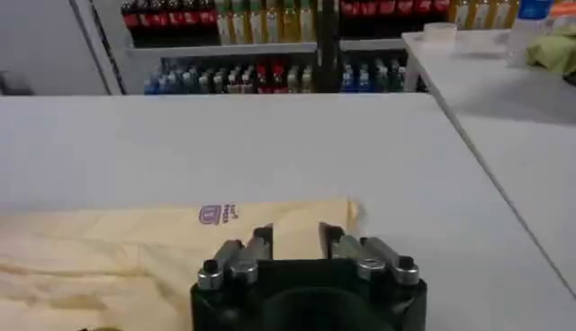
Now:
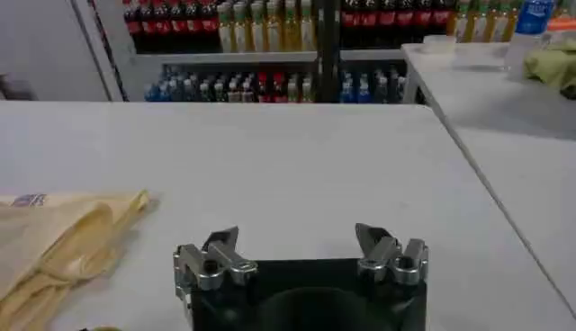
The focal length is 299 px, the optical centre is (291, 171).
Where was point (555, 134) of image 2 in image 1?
[557, 120]
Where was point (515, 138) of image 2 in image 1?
[516, 125]
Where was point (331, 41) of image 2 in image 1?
[330, 31]
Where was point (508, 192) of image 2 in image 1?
[510, 178]
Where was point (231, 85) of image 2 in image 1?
[231, 78]
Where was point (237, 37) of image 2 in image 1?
[235, 29]
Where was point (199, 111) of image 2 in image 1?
[199, 103]
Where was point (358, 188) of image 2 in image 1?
[359, 177]
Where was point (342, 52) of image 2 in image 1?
[341, 42]
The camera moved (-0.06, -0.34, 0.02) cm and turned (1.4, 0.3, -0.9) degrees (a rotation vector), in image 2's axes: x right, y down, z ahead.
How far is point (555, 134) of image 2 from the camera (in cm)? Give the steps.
Same point in image 1: (557, 120)
Lens distortion: small
Corrected for the turn = (557, 120) rotated by (-1.4, -0.3, 0.9) degrees = (554, 132)
Shift in y = 132 - 134 = -2 px, too small to triangulate
Depth by eye ~ 50.2 cm
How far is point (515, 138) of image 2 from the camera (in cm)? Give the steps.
Same point in image 1: (516, 125)
Lens distortion: small
Corrected for the turn = (516, 125) rotated by (-1.4, -0.3, 0.9) degrees = (513, 136)
Shift in x = 513 - 515 = -2 px, too small to triangulate
Depth by eye ~ 49.5 cm
